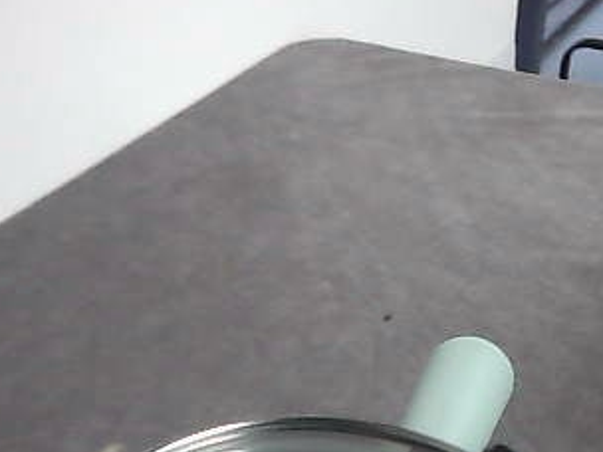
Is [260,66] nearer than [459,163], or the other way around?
[459,163]

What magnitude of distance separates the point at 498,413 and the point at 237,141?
44.9 cm

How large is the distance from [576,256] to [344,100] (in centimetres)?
28.2

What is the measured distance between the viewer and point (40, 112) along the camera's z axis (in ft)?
2.113

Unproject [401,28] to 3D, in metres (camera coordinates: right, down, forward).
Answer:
(0.122, -0.240, 1.109)

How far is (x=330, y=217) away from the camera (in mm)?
629

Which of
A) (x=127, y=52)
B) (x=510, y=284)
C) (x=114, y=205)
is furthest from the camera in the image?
(x=127, y=52)

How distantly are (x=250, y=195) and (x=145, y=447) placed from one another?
250 mm

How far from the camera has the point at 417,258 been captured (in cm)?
58.4

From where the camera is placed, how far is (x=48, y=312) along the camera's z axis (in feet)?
1.797

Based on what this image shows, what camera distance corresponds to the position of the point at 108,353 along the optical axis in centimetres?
51.4

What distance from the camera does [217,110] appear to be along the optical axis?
0.780m

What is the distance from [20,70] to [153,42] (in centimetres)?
13.7

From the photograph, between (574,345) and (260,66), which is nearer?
(574,345)

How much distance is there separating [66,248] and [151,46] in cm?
20.5

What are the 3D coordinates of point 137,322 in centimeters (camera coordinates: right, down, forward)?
(-9.8, 5.8, 53.8)

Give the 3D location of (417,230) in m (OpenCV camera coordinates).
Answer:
(0.079, 0.003, 0.611)

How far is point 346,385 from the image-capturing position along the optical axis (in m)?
0.486

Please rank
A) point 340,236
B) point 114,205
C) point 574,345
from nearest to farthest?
point 574,345 < point 340,236 < point 114,205

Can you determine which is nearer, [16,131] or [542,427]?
[542,427]

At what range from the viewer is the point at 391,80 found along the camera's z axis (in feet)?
2.694

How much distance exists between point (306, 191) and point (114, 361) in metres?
0.213

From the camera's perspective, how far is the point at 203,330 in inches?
20.84
